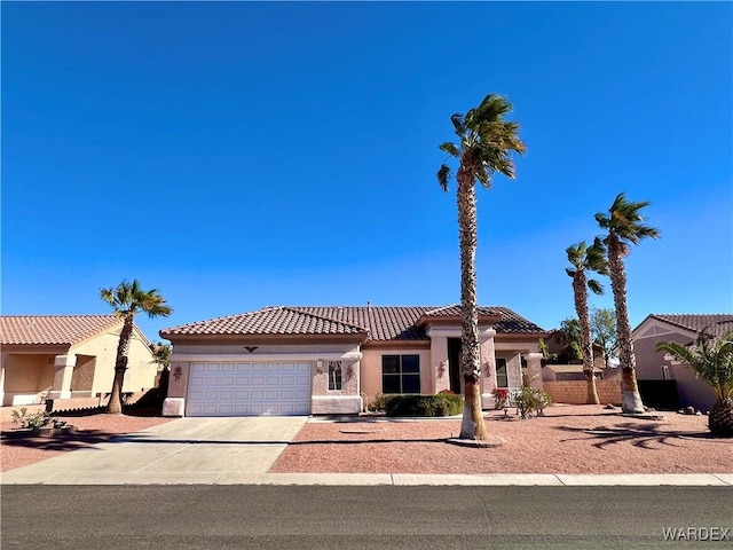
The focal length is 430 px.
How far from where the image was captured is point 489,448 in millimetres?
11609

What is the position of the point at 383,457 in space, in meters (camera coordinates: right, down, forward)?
(0.40, 4.42, 10.52)

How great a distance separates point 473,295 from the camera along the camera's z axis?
13.4 metres

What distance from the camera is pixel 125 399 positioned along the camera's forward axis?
23.7m

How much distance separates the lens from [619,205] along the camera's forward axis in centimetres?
2105

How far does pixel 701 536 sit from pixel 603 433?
877 centimetres

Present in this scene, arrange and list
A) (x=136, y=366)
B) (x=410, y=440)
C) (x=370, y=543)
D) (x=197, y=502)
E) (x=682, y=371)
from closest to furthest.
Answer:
(x=370, y=543), (x=197, y=502), (x=410, y=440), (x=682, y=371), (x=136, y=366)

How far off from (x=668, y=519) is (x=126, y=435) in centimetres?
1457

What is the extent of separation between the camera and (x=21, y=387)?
27.7m

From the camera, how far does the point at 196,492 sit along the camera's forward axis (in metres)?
7.77

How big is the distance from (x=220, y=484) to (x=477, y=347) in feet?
26.2

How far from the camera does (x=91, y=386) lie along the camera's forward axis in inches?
1207

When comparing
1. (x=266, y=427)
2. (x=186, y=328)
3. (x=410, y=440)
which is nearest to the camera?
(x=410, y=440)

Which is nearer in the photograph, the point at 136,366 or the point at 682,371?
the point at 682,371

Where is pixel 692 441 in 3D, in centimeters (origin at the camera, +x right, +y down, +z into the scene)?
(939, 480, 1254)

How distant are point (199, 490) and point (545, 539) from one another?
19.0 ft

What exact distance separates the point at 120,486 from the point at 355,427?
334 inches

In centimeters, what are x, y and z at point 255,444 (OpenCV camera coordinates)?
(-321, 491, 1264)

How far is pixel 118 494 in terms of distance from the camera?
768 cm

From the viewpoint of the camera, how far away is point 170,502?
7156mm

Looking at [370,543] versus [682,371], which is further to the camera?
[682,371]

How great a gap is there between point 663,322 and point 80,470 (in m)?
33.5

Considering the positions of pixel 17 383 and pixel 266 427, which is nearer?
pixel 266 427
